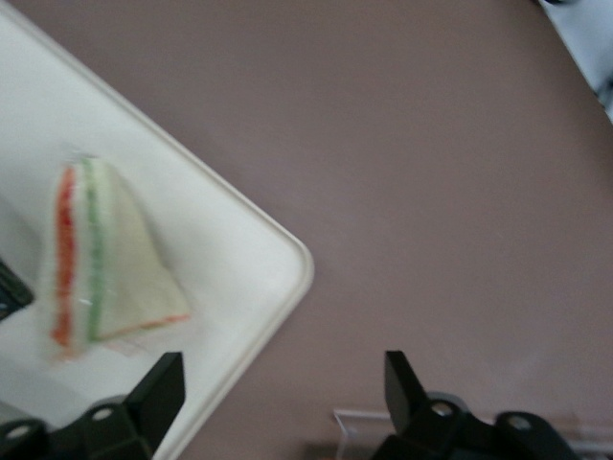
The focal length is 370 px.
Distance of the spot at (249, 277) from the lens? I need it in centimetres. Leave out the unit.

33.5

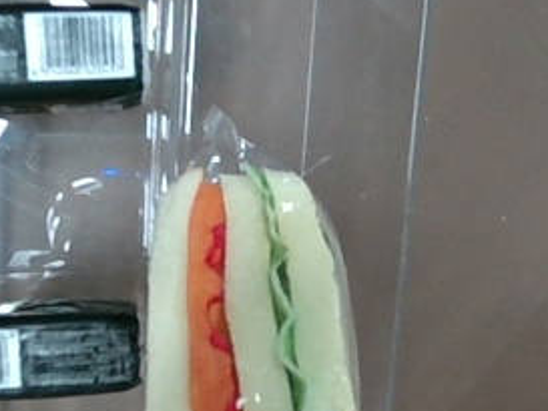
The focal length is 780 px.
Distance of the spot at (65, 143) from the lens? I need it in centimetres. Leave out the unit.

37.8

